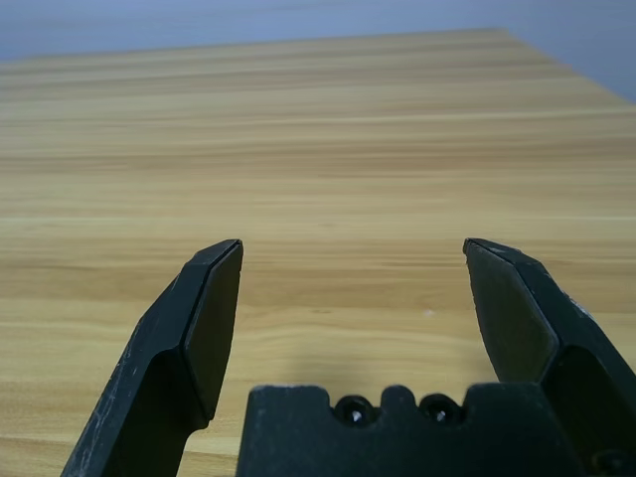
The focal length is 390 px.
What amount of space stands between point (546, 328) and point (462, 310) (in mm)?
130

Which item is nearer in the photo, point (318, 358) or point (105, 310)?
point (318, 358)

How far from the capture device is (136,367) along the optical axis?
74 millimetres

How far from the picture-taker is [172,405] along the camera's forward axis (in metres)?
0.082

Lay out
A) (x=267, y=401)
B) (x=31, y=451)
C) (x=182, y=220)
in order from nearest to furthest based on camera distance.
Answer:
(x=267, y=401), (x=31, y=451), (x=182, y=220)

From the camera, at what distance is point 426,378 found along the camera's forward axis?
0.567ft

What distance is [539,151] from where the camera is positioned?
1.184 feet

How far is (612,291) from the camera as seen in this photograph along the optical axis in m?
0.210

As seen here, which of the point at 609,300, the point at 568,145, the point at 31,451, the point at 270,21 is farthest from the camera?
the point at 270,21

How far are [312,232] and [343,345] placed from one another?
104 millimetres

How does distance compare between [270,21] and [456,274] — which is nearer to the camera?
[456,274]

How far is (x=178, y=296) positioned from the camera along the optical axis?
0.091 metres

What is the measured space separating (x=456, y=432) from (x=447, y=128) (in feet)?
1.307

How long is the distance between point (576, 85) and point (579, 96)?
0.117 feet

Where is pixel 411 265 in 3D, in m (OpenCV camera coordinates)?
(0.060, 0.017, 0.239)

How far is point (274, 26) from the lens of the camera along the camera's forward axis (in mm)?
611

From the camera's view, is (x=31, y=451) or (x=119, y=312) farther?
(x=119, y=312)

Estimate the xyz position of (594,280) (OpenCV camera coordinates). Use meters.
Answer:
(0.158, 0.024, 0.219)

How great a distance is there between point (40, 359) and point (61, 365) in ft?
0.046

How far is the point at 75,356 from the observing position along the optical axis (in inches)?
7.61

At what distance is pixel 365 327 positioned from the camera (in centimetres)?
19.9

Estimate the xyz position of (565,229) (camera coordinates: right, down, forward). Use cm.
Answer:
(17.0, -0.6, 26.2)

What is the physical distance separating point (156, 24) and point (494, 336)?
71.1cm
